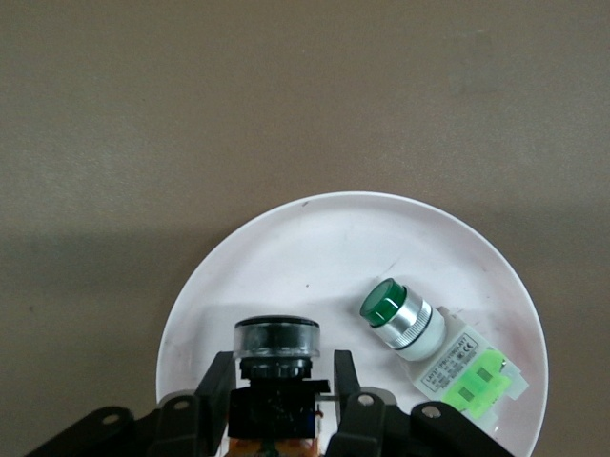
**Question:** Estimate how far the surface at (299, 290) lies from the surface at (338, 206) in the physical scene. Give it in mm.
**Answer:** 46 millimeters

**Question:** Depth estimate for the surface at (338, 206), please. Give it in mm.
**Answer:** 176 millimeters

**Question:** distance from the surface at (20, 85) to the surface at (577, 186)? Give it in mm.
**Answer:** 282 millimeters

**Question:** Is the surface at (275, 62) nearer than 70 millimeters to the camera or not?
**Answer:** no

